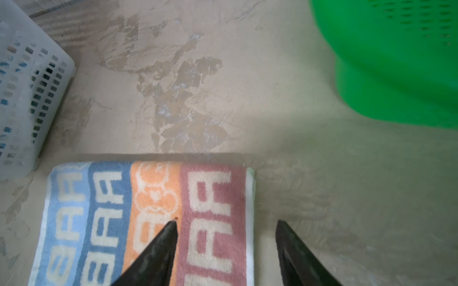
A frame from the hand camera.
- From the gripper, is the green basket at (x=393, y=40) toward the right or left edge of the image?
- right
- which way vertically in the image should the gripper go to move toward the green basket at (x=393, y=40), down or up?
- up
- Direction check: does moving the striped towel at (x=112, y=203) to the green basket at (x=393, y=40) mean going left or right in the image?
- right
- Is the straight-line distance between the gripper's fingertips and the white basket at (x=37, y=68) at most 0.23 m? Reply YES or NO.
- NO
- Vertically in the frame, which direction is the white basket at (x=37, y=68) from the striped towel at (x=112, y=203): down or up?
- up
